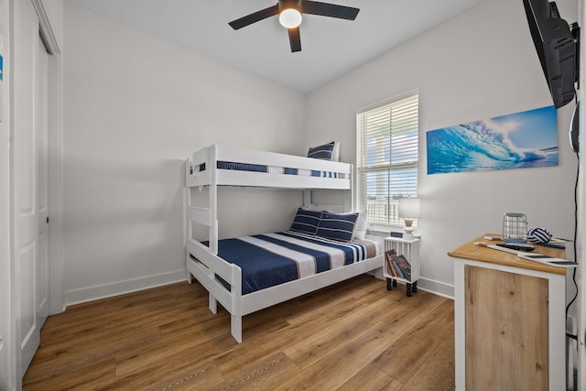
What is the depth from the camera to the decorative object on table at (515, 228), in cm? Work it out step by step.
Opposite edges: (515, 212), (515, 243)
Real size parallel to the image plane ≈ 16.7 cm
Size in pixels = 243 − 212 = 31 px
Focal length ≈ 240 px
Distance from the camera = focal length × real size ÷ size in pixels = 240 × 16.7 ÷ 31 = 129.3 cm
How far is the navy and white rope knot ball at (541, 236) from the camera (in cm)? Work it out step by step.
Opposite edges: (527, 234), (552, 236)
Real size parallel to the image plane ≈ 14.3 cm
Size in pixels = √((552 − 527)² + (236 − 234)²) = 25 px
Distance from the camera = focal length × real size ÷ size in pixels = 240 × 14.3 ÷ 25 = 137.3 cm
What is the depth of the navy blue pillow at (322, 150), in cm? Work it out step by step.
Opposite edges: (307, 150), (333, 150)
Real size parallel to the image plane ≈ 35.9 cm
Size in pixels = 333 − 307 = 26 px
Distance from the camera = focal length × real size ÷ size in pixels = 240 × 35.9 ÷ 26 = 331.4 cm
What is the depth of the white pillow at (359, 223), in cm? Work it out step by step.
Opposite edges: (364, 210), (358, 239)
Real size parallel to the image plane ≈ 36.1 cm
Size in pixels = √((364 − 358)² + (239 − 210)²) = 30 px
Distance from the camera = focal length × real size ÷ size in pixels = 240 × 36.1 ÷ 30 = 288.8 cm
